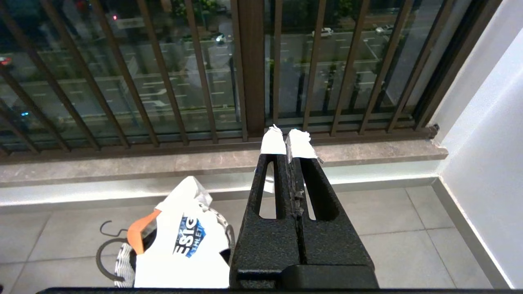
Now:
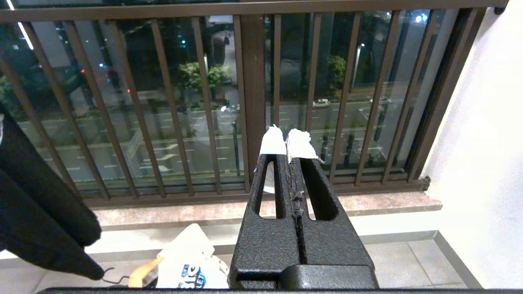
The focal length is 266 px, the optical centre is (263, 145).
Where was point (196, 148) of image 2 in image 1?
[189, 92]
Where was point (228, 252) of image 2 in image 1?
[227, 200]
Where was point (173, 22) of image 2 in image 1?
out of view
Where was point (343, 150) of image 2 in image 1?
[349, 93]
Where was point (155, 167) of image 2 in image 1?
[144, 115]
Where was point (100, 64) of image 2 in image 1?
out of view
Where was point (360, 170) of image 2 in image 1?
[366, 116]
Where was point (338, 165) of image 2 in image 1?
[343, 110]
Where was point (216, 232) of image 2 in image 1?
[213, 180]
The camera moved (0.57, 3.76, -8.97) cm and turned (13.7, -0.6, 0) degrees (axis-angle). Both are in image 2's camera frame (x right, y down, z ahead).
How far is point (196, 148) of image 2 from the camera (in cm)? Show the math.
Match in image 1: (189, 92)
Lens distortion: small
Corrected for the turn = (189, 92) rotated by (-13.7, 0.6, 0) degrees = (193, 156)
Parallax in y = 156 - 148 = 8 px, too small to triangulate
Depth by eye ~ 111.3 cm
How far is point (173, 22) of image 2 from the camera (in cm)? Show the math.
Match in image 1: out of view, so can't triangulate
Depth by eye ~ 82.7 cm
